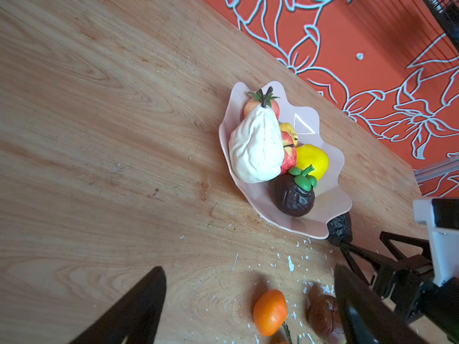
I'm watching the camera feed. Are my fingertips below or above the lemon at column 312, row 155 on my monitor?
The fingertips appear below the lemon at column 312, row 155 in the picture.
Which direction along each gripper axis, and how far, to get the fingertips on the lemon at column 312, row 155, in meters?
Measured from the fingertips in the gripper's frame, the lemon at column 312, row 155 lies 0.105m to the right, 0.038m down and 0.223m forward.
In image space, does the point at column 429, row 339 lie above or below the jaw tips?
In the frame, the point at column 429, row 339 is below the jaw tips.
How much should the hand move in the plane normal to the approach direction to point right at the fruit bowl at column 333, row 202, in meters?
The sideways and vertical offset from the gripper's axis to the fruit bowl at column 333, row 202 is 0.142m to the right and 0.105m down.
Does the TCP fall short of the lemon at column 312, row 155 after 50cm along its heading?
no
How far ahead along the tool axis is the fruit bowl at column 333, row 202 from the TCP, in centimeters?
For the fingertips to be even with the fruit bowl at column 333, row 202, the arm must advance 19.6cm.
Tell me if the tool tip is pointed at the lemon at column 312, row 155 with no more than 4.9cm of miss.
no
